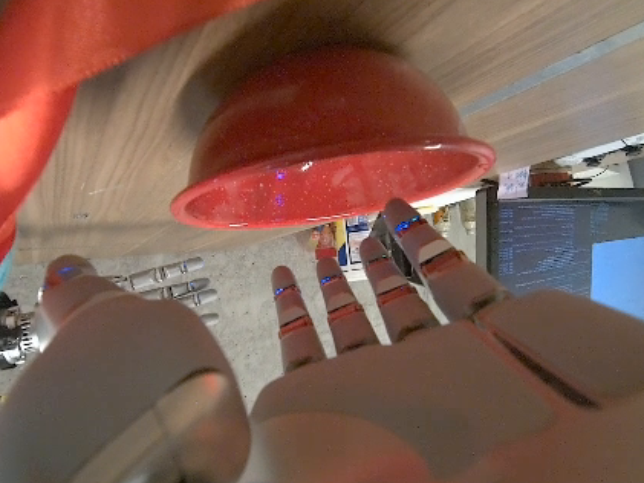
Give the pixel coordinates of the bowl.
Answer: (329,133)
distance from camera to the spot at pixel (234,179)? No need to be exact.
Answer: 12 centimeters
Compute the depth of the spot at pixel (3,165) in camera coordinates. No need to be exact.
Answer: 7 centimeters
At which pixel can you see the ribbon, and how far away, in centimetres?
Answer: (28,136), 7 centimeters
